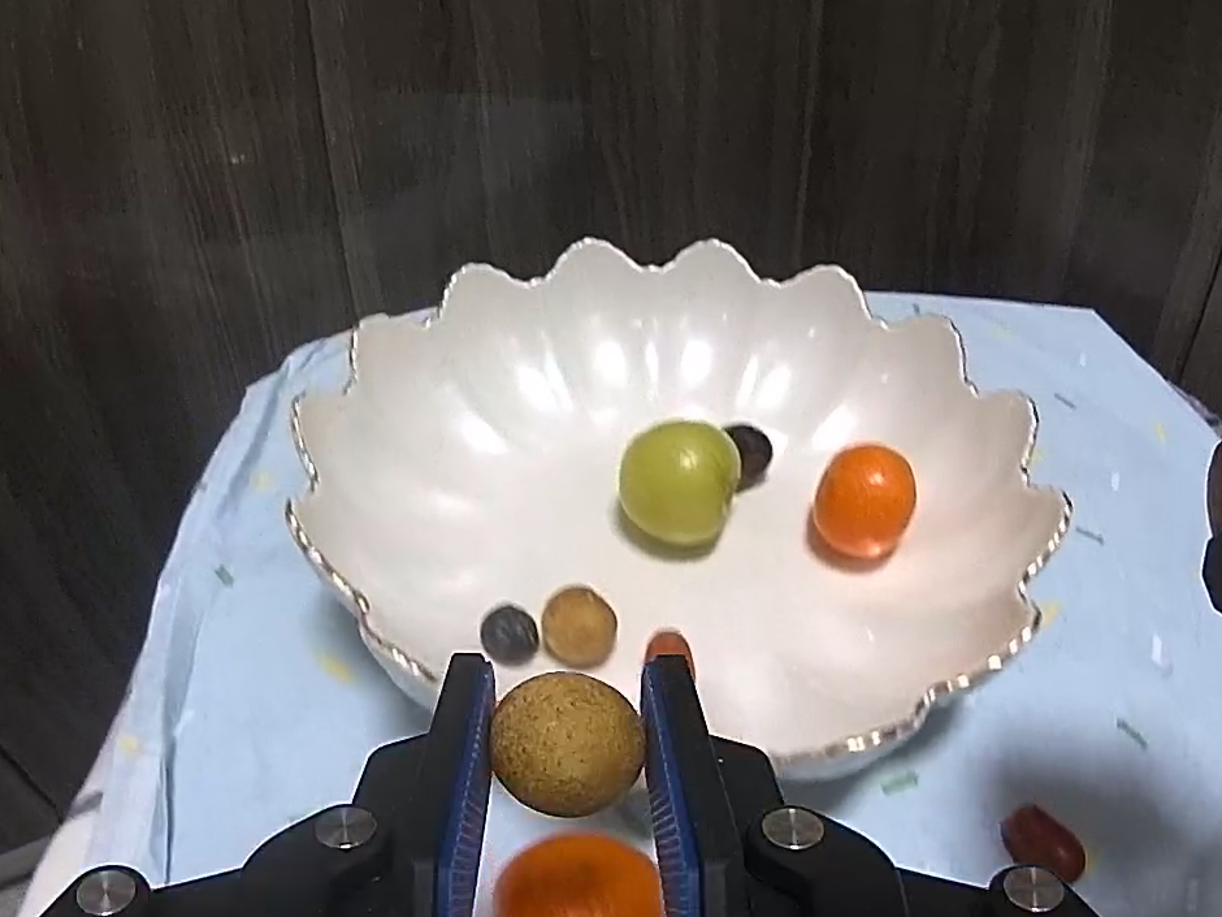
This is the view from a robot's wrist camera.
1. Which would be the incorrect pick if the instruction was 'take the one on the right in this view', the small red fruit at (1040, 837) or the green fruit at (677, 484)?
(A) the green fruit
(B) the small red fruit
A
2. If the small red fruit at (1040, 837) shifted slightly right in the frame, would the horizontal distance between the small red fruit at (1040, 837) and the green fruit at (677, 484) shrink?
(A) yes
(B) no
B
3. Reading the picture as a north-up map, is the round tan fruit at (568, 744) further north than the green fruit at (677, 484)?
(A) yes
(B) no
B
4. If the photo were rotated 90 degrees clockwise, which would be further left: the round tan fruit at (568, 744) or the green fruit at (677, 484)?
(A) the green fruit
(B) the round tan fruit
B
